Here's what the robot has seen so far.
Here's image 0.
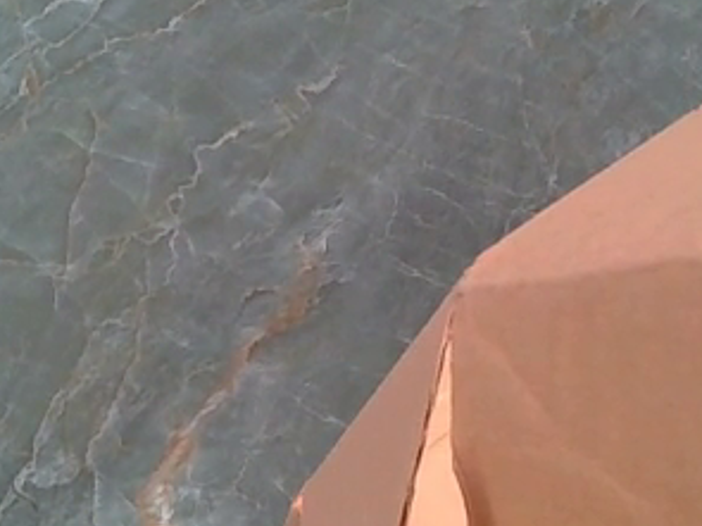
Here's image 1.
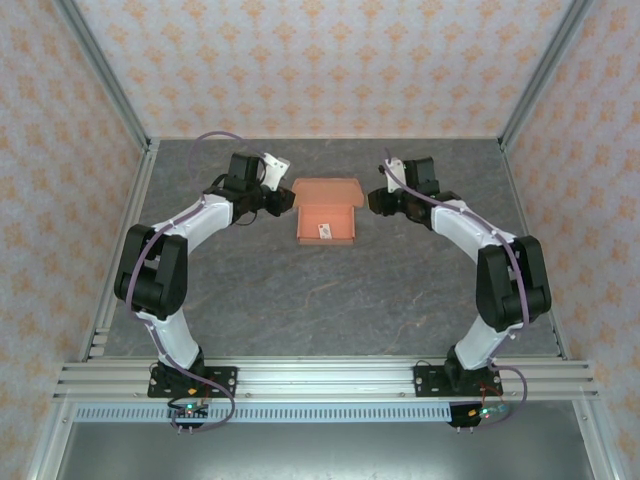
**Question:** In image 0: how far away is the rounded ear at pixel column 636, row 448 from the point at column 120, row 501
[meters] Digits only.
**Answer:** 0.169

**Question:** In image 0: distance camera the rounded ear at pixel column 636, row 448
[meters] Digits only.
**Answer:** 0.055

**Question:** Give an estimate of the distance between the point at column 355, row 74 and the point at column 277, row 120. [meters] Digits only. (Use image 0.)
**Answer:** 0.028

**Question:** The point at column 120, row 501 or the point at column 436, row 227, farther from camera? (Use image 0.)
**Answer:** point at column 436, row 227

